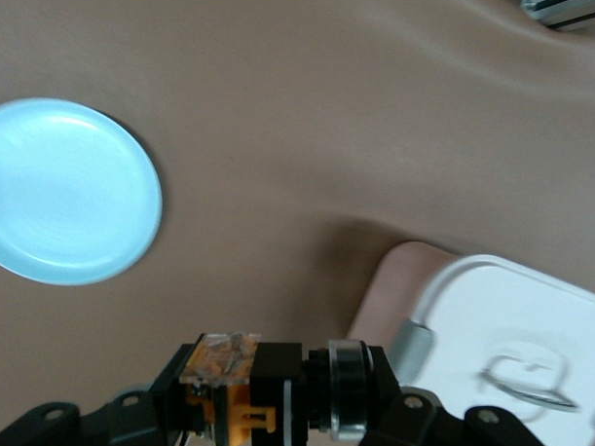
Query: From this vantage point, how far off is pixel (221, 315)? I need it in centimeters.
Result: approx. 46.8 cm
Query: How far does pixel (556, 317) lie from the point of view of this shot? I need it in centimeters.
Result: approx. 39.5 cm
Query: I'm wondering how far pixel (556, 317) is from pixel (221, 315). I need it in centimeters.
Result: approx. 38.0 cm
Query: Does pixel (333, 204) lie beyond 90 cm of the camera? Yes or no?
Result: no
